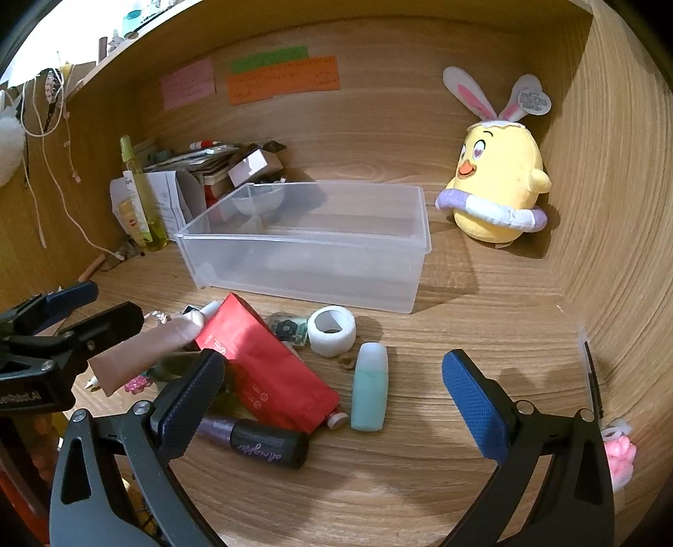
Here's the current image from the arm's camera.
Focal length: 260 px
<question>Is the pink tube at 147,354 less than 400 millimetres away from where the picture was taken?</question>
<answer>Yes</answer>
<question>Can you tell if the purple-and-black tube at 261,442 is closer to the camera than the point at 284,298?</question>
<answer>Yes</answer>
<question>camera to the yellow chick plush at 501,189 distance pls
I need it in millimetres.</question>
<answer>247 millimetres</answer>
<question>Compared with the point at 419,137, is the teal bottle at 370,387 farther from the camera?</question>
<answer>No</answer>
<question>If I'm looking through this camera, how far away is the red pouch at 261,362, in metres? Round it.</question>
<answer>0.18 metres</answer>
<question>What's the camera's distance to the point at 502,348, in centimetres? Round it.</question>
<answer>19 centimetres</answer>
